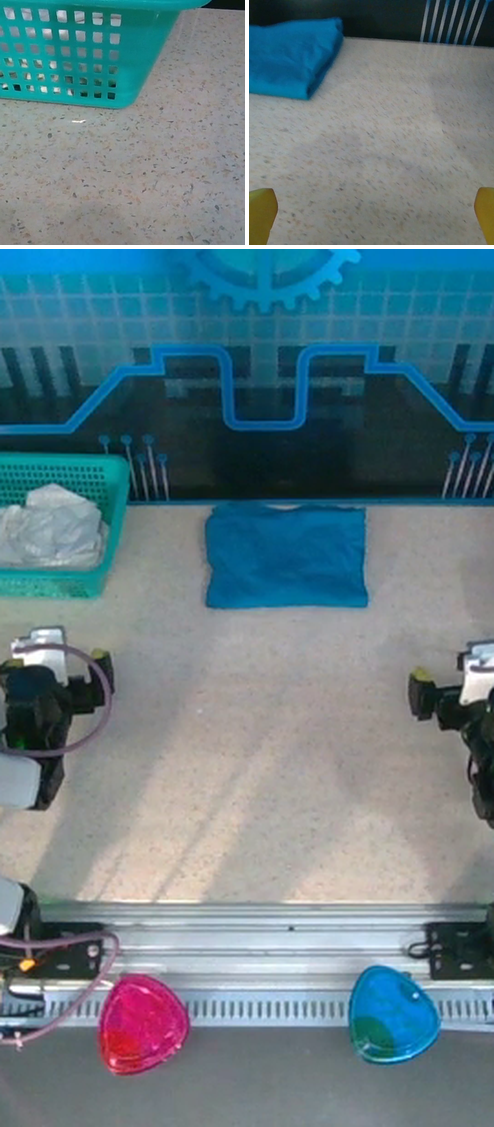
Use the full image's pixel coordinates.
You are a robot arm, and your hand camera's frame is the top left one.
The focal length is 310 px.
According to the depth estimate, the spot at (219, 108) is 27 cm from the camera.
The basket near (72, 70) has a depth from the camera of 22 cm.
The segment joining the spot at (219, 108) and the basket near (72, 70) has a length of 13 cm.
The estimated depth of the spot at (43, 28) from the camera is 19 cm.
